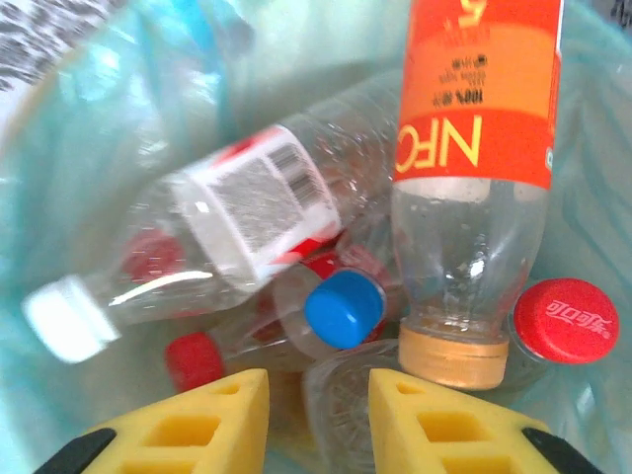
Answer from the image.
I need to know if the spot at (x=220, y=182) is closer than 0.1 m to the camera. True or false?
False
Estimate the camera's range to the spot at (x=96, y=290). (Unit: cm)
14.6 cm
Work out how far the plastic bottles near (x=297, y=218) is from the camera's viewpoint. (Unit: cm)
16.3 cm
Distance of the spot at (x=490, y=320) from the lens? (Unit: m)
0.136 m
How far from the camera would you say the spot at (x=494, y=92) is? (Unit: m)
0.130 m
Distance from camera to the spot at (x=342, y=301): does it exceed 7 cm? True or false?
True
